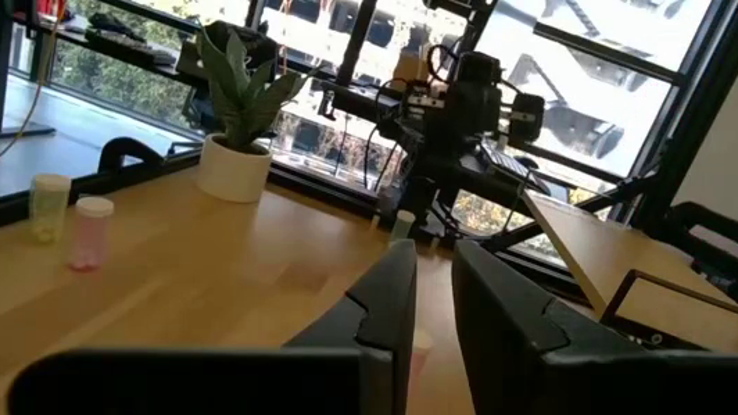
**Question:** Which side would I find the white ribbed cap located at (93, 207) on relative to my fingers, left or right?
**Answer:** left

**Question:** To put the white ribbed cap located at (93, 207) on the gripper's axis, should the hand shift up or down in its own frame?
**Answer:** down

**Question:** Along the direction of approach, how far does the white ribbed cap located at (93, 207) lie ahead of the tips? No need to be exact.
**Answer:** 10 inches

